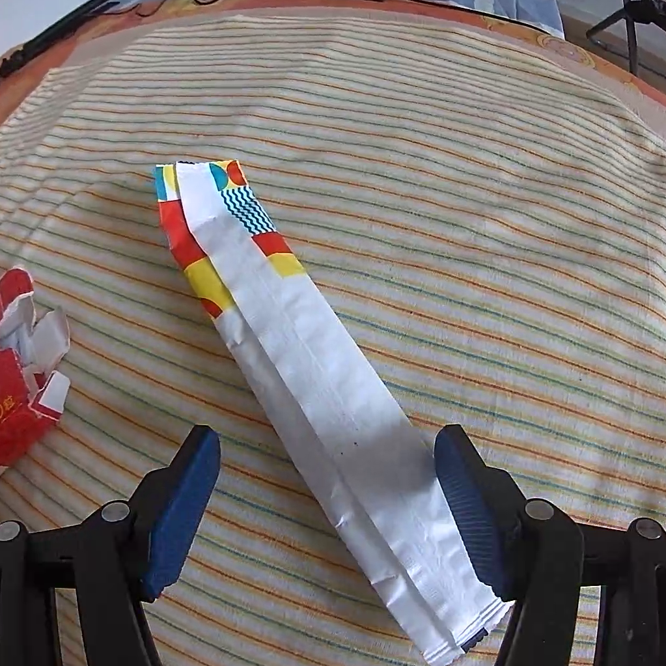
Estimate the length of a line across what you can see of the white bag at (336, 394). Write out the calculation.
Physical span: about 3.6 cm
Edge pixels: (277, 432), (375, 371)
Apparent span = sqrt((375 - 277)^2 + (432 - 371)^2) = 115 px
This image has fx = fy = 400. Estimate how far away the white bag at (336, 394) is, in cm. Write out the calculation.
Distance from the camera = focal length * physical span / apparent span = 400 * 3.6 / 115 = 12.5 cm
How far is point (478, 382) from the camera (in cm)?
12.9
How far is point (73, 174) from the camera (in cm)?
19.0
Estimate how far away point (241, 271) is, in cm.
13.4
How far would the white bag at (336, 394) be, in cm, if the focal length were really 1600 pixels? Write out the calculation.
Distance from the camera = focal length * physical span / apparent span = 1600 * 3.6 / 115 = 50.1 cm
